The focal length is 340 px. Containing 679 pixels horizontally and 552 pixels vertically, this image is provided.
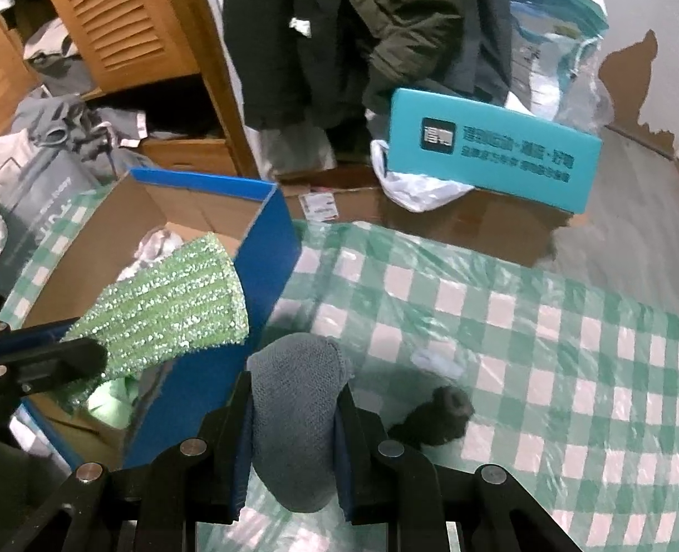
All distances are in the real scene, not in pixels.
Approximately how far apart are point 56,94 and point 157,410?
122.9cm

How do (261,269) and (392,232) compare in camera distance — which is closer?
(261,269)

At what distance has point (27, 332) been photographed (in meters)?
0.104

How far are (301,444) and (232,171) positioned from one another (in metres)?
0.898

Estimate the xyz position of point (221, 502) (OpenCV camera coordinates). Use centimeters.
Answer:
(-2.4, 4.8, 5.8)

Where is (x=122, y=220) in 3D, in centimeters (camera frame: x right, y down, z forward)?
(-27.1, -7.5, 36.8)

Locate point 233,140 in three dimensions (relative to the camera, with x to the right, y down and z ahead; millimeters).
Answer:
(-261, -352, 803)

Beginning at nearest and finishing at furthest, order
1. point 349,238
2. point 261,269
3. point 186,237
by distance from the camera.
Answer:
point 261,269 → point 349,238 → point 186,237

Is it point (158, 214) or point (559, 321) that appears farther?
point (158, 214)

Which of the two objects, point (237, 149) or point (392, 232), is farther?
point (237, 149)

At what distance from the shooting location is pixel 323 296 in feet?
1.128

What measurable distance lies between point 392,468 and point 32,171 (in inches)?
29.53

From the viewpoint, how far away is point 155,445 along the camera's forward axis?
207 mm

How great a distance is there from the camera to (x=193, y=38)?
1.836 feet

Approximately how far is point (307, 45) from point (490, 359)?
1.761 ft

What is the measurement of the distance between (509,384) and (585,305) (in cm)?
13.3

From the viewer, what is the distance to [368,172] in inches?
30.46

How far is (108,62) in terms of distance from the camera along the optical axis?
0.612 meters

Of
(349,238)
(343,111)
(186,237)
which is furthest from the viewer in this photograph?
(343,111)

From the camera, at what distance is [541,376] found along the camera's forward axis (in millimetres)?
297

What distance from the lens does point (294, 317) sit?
34.2 centimetres

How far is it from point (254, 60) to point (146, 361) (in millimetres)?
554

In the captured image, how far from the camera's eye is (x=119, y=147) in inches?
33.82
